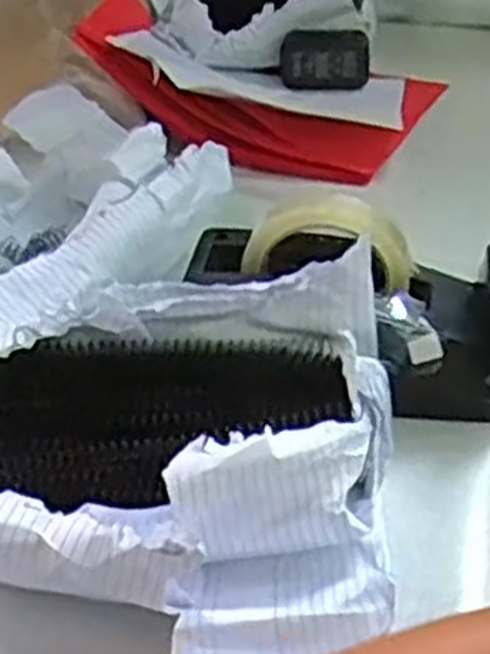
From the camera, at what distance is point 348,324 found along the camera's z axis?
0.573 m

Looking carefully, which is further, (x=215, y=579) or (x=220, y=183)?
(x=220, y=183)

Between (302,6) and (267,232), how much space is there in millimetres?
492

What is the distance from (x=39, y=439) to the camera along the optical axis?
21.22 inches

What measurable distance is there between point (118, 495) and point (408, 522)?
0.515 ft

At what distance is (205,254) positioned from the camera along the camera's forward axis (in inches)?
25.27

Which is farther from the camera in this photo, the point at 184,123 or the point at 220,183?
the point at 184,123

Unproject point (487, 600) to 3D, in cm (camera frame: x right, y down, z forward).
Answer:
(12.8, 14.4, 51.3)

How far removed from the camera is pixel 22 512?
464 millimetres

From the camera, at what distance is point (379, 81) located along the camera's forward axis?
3.387 feet

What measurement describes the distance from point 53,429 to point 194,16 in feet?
2.117

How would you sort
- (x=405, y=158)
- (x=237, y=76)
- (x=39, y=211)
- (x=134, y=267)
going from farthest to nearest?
(x=237, y=76) > (x=405, y=158) > (x=39, y=211) > (x=134, y=267)

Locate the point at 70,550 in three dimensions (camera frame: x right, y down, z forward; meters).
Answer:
(-0.080, 0.103, 0.452)

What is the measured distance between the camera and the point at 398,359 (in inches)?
23.23

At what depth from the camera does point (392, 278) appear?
0.592m

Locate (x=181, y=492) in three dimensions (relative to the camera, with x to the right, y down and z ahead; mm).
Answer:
(-30, 78, 464)

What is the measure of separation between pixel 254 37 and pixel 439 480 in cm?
60.7

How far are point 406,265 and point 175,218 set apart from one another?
0.686ft

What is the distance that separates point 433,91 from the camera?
1031 millimetres

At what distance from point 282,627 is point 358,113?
0.701 meters

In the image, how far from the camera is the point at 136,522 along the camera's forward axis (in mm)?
483

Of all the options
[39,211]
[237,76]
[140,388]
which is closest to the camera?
[140,388]

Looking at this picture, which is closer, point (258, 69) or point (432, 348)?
point (432, 348)
